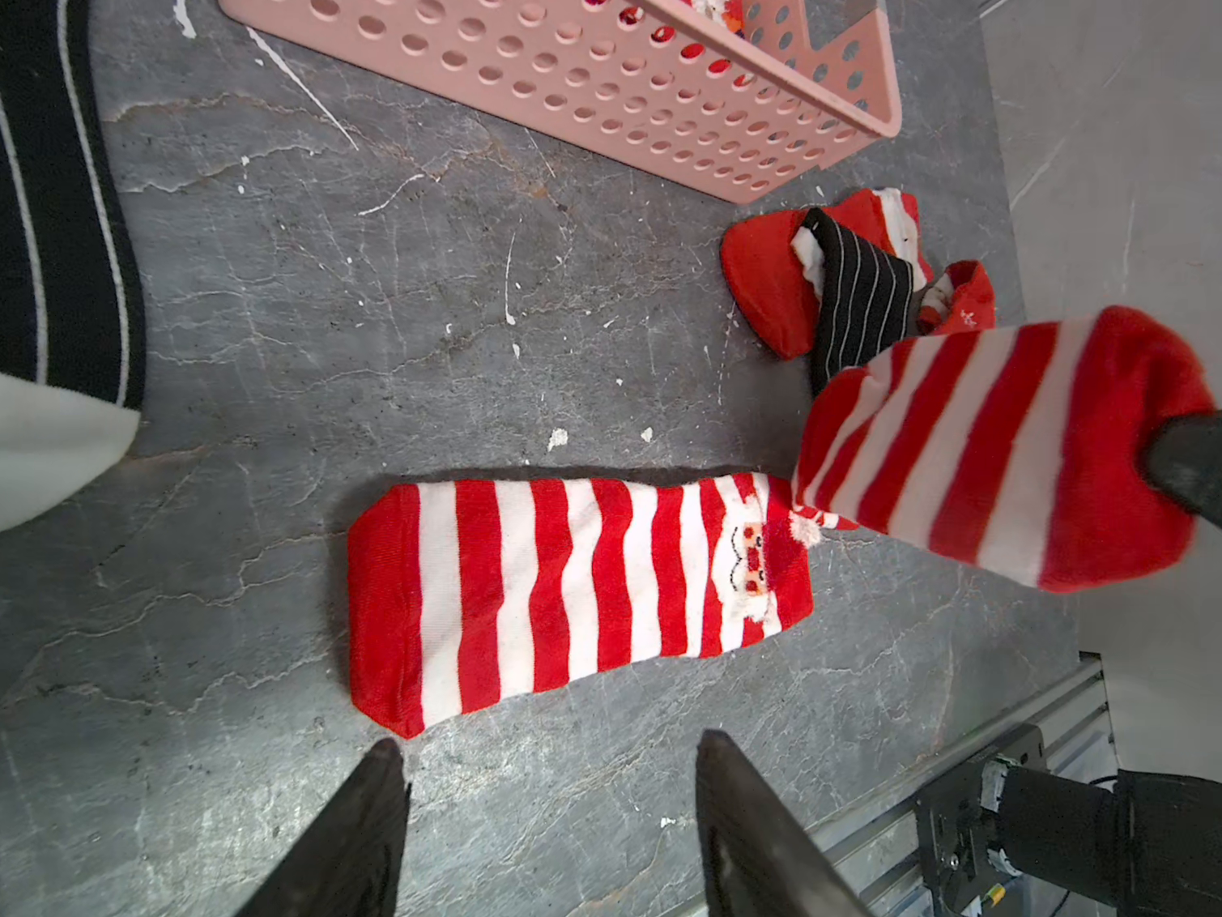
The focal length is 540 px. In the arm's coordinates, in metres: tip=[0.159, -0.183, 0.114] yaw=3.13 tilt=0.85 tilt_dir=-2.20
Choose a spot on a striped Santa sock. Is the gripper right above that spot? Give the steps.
Striped Santa sock: at (517, 589)
Where the gripper would land: (386, 683)
Gap right in the picture ≈ 0.048 m
Gap up in the picture ≈ 0.027 m
Picture right, in the arm's axes = (cos(yaw), sin(yaw)) = (cos(3.13), sin(3.13)) = (-1.000, 0.012)
Picture up, in the arm's axes = (-sin(yaw), cos(yaw)) = (-0.012, -1.000)
Move = gap right × picture right + gap up × picture up = 0.048 × (-1.000, 0.012) + 0.027 × (-0.012, -1.000) = (-0.048, -0.026) m
Goal = tip + move = (0.159, -0.183) + (-0.048, -0.026) = (0.111, -0.209) m
Length of the move = √((-0.048)² + (-0.026)²) = 0.055 m
Lined up (within 0.02 m)? 0.055 ≥ 0.02, so no
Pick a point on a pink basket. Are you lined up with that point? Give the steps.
Pink basket: at (636, 83)
Where the gripper would land: (386, 683)
Gap right in the picture ≈ 0.074 m
Gap up in the picture ≈ 0.210 m
Picture right, in the arm's axes = (cos(yaw), sin(yaw)) = (cos(3.13), sin(3.13)) = (-1.000, 0.012)
Picture up, in the arm's axes = (-sin(yaw), cos(yaw)) = (-0.012, -1.000)
Move = gap right × picture right + gap up × picture up = 0.074 × (-1.000, 0.012) + 0.210 × (-0.012, -1.000) = (-0.077, -0.209) m
Goal = tip + move = (0.159, -0.183) + (-0.077, -0.209) = (0.082, -0.392) m
Length of the move = √((-0.077)² + (-0.209)²) = 0.223 m
Lined up (within 0.02 m)? 0.223 ≥ 0.02, so no
